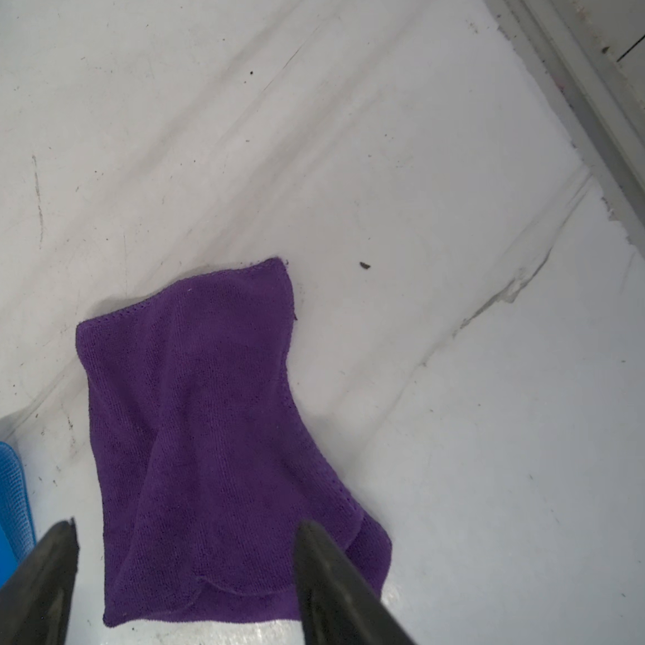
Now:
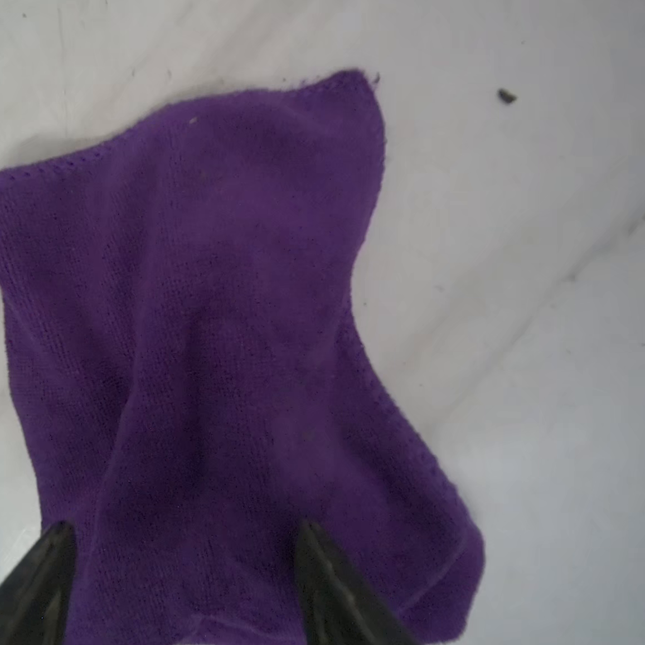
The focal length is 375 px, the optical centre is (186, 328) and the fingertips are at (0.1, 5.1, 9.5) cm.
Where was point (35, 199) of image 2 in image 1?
[109, 331]
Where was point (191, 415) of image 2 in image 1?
[190, 448]
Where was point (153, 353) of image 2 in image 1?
[169, 411]
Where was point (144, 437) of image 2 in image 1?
[163, 463]
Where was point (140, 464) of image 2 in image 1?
[162, 481]
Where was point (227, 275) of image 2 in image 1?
[205, 367]
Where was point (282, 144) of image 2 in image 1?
[235, 299]
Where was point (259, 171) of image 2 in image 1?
[224, 314]
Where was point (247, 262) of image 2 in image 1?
[215, 360]
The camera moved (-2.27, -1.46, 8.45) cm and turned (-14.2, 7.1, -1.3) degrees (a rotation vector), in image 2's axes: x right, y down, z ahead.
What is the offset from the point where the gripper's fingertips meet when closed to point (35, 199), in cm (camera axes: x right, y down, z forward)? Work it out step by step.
Same point in image 1: (109, 331)
Lens distortion: small, but non-square pixels can throw off triangulation
Depth: about 10.9 cm
Right of the camera: about -4.4 cm
Down from the camera: about -3.5 cm
Offset = (right, down, depth) - fingertips = (-4.4, -3.5, 10.9) - (0.1, 5.1, 9.5) = (-4.5, -8.6, 1.4) cm
Between the fingers? no
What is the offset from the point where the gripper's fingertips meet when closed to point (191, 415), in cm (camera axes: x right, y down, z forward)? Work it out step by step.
Same point in image 1: (190, 448)
Lens distortion: small, but non-square pixels can throw off triangulation
Depth: about 10.0 cm
Right of the camera = (x - centre x) * depth / focal length = (191 - 186) * 10.0 / 375 = 0.1 cm
Down from the camera = (y - centre y) * depth / focal length = (415 - 328) * 10.0 / 375 = 2.3 cm
Offset = (right, down, depth) - fingertips = (0.1, 2.3, 10.0) - (0.1, 5.1, 9.5) = (0.0, -2.8, 0.5) cm
Between the fingers? no
